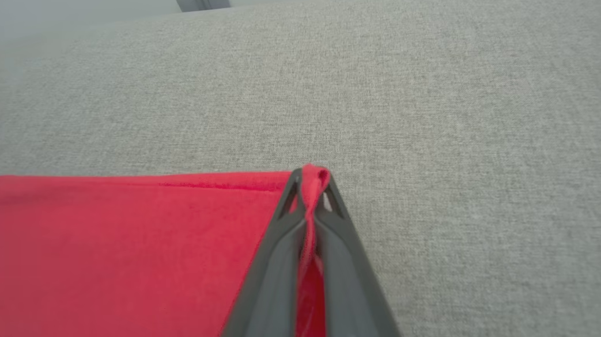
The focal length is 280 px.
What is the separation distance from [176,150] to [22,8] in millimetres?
799

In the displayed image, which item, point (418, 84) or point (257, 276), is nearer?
point (257, 276)

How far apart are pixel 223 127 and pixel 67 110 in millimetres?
136

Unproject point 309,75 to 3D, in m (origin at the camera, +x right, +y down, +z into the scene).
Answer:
(0.007, -0.064, 0.193)

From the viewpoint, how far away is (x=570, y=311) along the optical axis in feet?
0.36

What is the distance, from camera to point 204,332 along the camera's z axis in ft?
0.37

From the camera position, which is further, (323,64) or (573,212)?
(323,64)

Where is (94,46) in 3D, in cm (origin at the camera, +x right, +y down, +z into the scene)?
(-19.9, -11.8, 26.3)

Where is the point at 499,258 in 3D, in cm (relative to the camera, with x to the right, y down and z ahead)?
(8.6, 3.9, 12.3)

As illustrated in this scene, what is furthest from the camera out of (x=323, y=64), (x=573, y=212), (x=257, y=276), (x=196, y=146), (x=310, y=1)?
(x=310, y=1)

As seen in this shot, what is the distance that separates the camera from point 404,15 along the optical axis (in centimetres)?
21.8

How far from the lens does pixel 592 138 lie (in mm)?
144

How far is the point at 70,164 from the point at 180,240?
11.4 cm

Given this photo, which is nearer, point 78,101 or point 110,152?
point 110,152

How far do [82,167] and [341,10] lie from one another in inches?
8.91

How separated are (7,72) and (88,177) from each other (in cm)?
21.4

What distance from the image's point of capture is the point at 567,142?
0.474ft

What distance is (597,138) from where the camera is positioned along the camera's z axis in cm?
14.4

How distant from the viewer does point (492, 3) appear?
21.2cm

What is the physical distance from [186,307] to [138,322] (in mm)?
22

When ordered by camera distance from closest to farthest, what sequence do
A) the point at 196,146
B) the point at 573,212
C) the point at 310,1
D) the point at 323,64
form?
the point at 573,212
the point at 196,146
the point at 323,64
the point at 310,1

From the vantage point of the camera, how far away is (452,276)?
4.83 inches

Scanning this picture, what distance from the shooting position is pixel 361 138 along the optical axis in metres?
0.16
